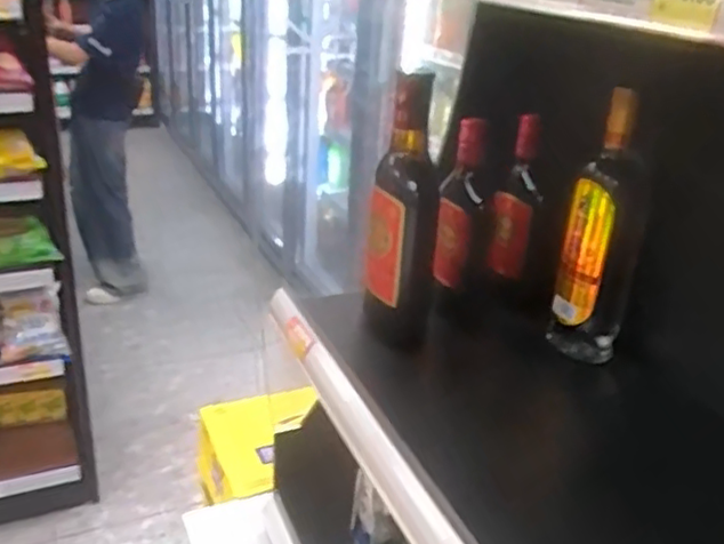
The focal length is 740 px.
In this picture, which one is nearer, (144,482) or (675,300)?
(675,300)

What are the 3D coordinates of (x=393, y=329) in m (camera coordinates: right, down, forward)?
(0.031, 0.057, 0.735)

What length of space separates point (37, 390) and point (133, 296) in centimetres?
94.2

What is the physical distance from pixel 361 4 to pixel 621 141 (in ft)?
5.929

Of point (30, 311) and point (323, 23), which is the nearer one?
point (30, 311)

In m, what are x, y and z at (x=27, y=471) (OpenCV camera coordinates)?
(-0.805, 0.480, 1.781)

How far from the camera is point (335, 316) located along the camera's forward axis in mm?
790

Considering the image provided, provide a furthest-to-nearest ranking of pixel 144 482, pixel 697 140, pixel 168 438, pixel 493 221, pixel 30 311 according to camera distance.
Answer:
pixel 168 438
pixel 144 482
pixel 30 311
pixel 493 221
pixel 697 140

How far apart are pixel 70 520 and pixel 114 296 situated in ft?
3.575

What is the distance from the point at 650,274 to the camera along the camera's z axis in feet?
2.241

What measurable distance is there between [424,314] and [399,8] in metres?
1.589

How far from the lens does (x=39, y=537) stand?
175.3 cm

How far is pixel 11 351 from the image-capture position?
1.664 metres

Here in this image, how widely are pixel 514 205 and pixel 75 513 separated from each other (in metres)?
1.506

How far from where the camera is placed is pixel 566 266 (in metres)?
0.691

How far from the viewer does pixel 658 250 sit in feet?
2.220

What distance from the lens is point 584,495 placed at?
708mm

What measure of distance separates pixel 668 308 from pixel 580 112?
21.8cm

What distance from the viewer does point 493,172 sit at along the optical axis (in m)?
0.757

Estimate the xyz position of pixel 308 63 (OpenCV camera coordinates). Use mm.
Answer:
(-192, -755, 2678)

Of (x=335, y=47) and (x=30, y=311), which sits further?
(x=335, y=47)

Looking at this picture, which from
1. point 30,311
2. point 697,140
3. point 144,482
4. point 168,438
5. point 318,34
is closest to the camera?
point 697,140

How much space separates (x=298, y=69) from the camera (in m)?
2.709
